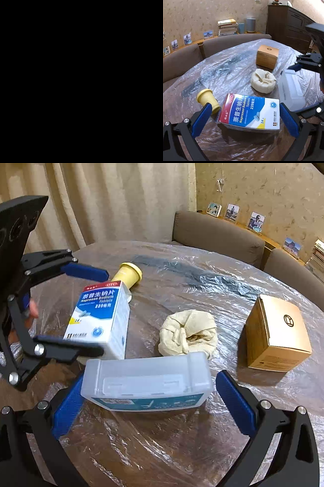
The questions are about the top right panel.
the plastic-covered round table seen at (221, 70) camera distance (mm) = 217
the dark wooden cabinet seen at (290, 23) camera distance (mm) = 697
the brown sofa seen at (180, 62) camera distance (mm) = 793
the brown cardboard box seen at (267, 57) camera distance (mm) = 200
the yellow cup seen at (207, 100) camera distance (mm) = 125
